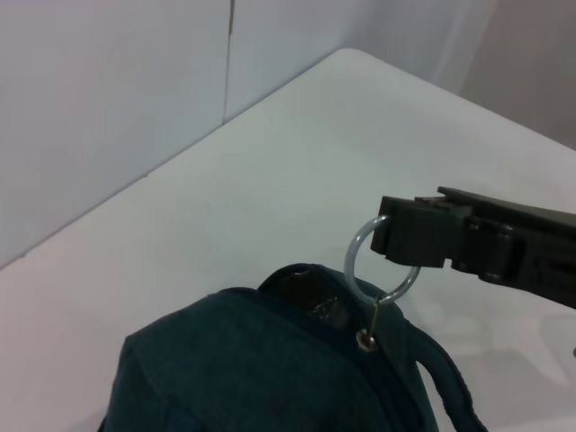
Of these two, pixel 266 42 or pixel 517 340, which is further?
pixel 266 42

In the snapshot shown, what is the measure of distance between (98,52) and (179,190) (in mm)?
155

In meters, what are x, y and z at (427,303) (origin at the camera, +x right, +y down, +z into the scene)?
(0.121, 0.072, 0.462)

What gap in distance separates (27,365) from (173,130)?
235 millimetres

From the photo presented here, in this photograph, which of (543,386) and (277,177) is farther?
(277,177)

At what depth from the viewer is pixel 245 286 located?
44.6 centimetres

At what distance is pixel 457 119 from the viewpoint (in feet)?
2.135

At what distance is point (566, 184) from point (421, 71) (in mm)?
507

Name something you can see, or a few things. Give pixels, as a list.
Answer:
- ring [382,261]

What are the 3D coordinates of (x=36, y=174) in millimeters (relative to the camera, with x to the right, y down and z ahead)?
(-177, -32, 398)

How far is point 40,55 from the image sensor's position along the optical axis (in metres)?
0.344

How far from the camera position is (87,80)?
15.24 inches

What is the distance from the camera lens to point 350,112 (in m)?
0.627

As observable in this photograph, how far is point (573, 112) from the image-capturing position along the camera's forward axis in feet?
3.700

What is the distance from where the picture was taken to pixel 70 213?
453 mm

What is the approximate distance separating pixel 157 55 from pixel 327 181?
204mm

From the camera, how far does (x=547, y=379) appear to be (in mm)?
432
